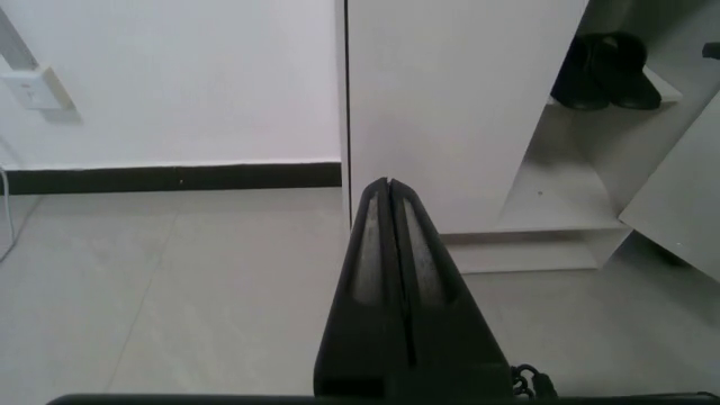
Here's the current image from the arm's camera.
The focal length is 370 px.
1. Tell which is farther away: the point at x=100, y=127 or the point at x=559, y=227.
The point at x=100, y=127
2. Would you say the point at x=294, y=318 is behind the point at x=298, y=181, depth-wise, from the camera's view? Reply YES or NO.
NO
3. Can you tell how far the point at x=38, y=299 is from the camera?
60.4 cm
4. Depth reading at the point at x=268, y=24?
55.5 cm
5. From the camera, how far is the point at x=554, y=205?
58.4 cm
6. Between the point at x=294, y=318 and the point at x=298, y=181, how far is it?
28.9 cm
